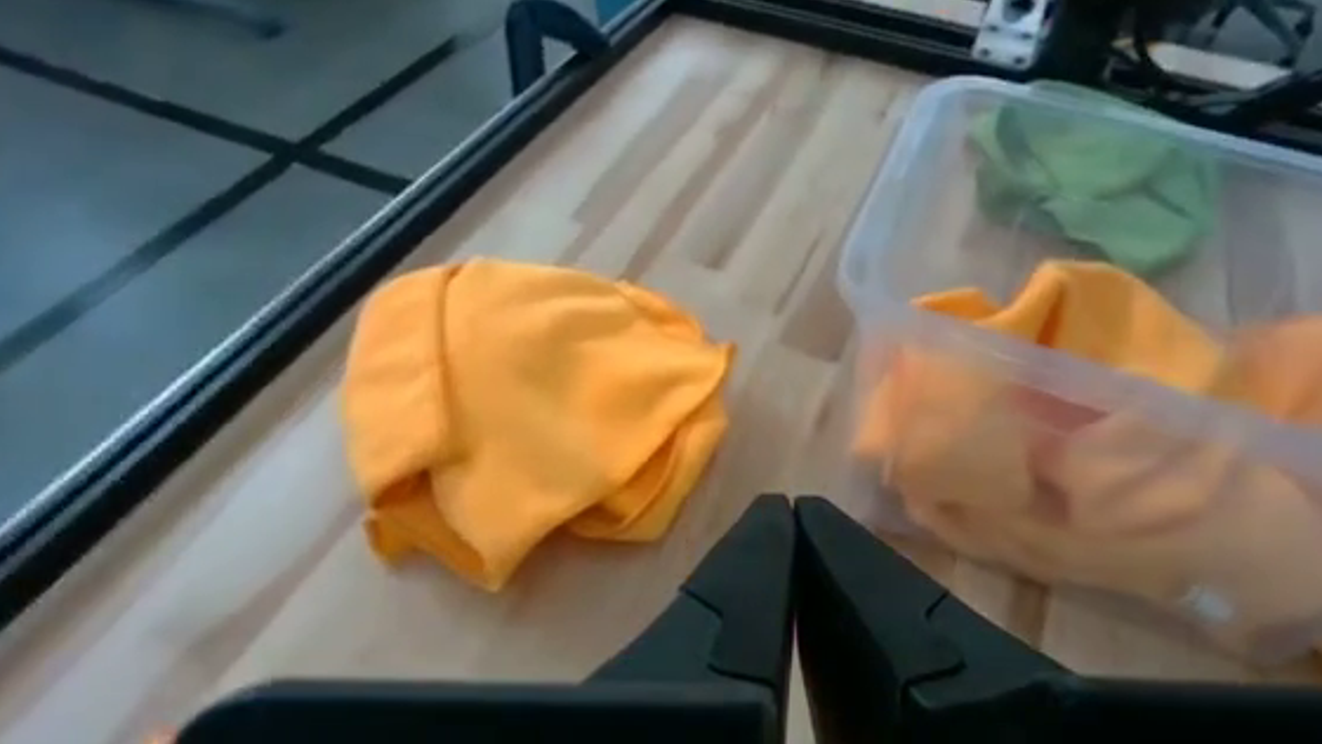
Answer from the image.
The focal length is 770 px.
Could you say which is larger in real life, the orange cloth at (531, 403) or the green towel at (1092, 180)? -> the orange cloth
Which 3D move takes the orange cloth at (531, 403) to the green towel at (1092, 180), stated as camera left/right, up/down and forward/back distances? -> right: 268 mm, up: 108 mm, forward: 12 mm
